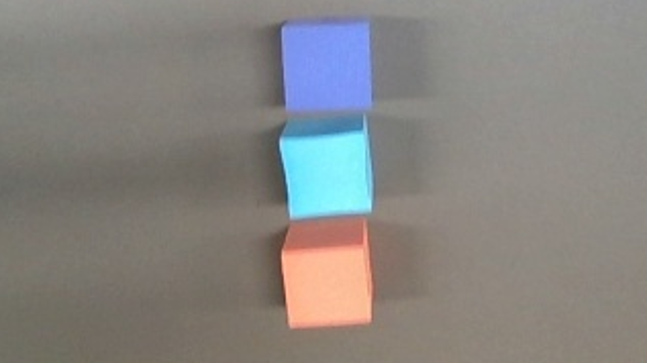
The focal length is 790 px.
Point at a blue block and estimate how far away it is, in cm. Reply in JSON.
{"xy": [325, 151], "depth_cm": 57.9}
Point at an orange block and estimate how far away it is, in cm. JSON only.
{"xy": [325, 249], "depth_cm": 58.9}
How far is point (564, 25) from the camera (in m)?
0.601
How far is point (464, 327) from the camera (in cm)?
66.1
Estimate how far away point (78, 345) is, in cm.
68.1
